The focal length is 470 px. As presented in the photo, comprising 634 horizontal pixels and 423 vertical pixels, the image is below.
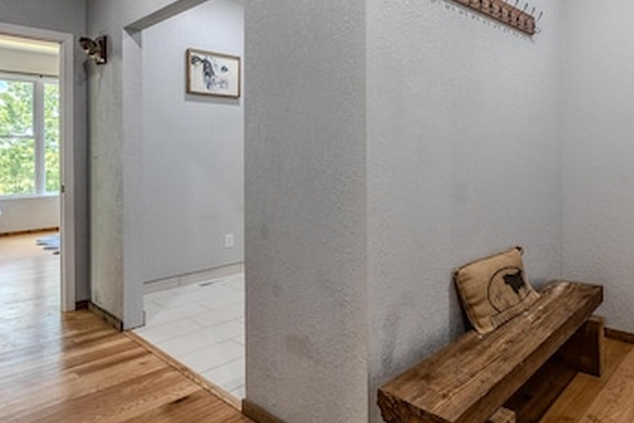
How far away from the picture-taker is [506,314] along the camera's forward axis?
213 centimetres

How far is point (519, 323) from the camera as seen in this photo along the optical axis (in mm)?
2052

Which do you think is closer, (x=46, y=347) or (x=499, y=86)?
(x=499, y=86)

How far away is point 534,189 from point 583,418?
1166 mm

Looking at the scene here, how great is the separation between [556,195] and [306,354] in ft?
6.07

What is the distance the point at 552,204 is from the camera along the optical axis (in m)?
2.75

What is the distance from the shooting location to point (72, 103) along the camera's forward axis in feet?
12.5

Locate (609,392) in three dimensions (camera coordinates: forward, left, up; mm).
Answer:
(2191, -1428, -880)

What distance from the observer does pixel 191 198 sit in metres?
4.55

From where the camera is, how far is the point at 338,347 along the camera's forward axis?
186 cm

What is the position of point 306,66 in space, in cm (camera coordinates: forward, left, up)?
(186, 3, 58)

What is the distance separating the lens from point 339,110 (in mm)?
1728

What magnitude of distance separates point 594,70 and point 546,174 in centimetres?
74

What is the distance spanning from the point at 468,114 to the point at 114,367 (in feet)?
7.82

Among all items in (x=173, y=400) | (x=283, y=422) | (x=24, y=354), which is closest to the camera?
(x=283, y=422)

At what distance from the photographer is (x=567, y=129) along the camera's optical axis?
2772mm

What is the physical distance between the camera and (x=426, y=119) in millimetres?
1843

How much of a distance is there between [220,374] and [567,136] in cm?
248

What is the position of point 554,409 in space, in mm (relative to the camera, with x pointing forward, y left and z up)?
(2117, -1096, -897)

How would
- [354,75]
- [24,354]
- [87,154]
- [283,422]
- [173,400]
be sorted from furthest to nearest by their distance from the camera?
1. [87,154]
2. [24,354]
3. [173,400]
4. [283,422]
5. [354,75]

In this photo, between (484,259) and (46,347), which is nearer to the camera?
(484,259)

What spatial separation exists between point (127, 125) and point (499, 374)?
280cm
